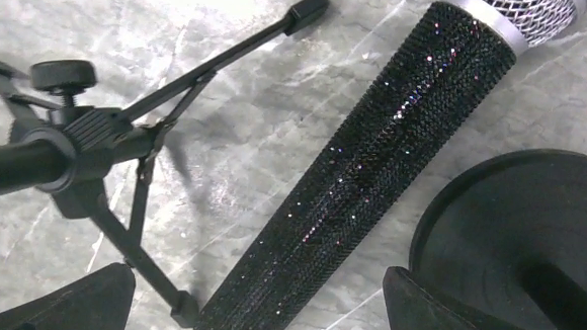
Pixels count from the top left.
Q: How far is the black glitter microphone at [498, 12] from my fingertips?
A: It measures 12.1 cm.
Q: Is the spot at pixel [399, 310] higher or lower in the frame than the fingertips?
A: In the frame, the spot at pixel [399, 310] appears lower than the fingertips.
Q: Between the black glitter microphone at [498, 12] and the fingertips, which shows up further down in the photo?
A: The fingertips are further down in the photo.
